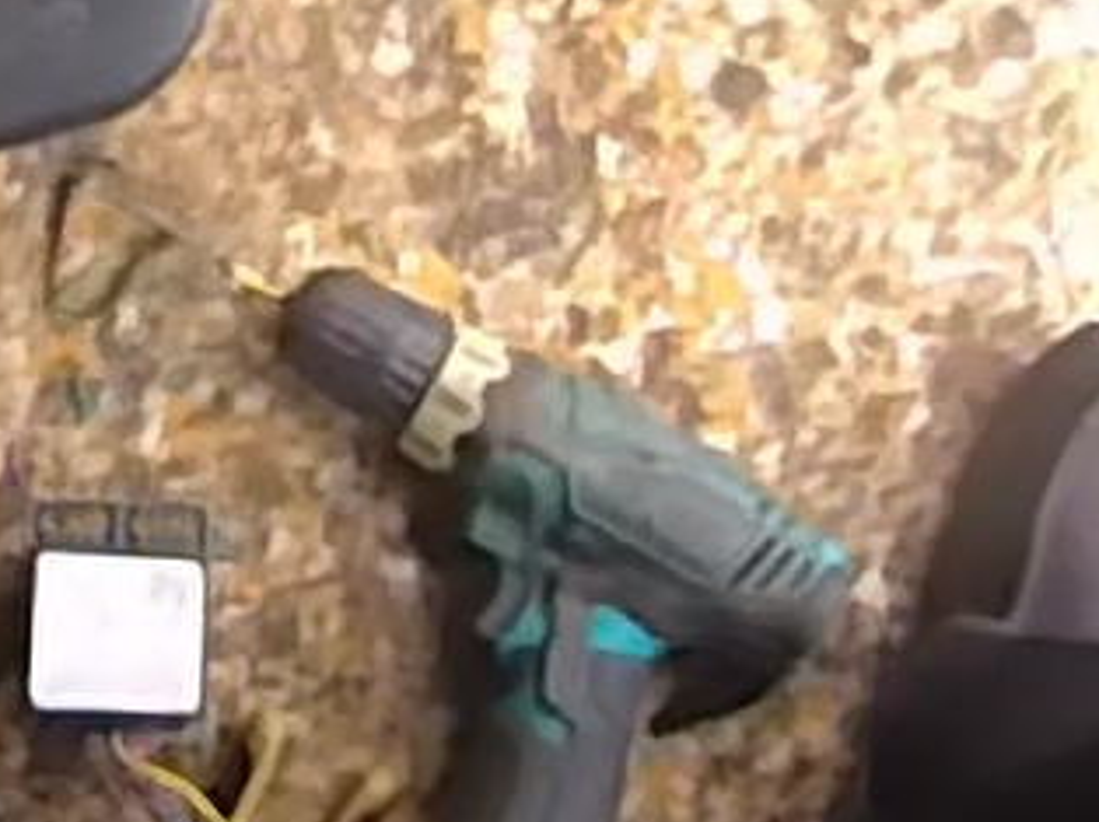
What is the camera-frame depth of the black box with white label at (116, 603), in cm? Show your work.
Opposite edges: (118, 504), (118, 730)
Actual size across the line of sight ≈ 7.0 cm
Size in the image = 730 − 504 = 226 px
Focal length ≈ 2560 px
Depth = focal length × actual size / size in the image = 2560 × 7.0 / 226 = 79.3 cm
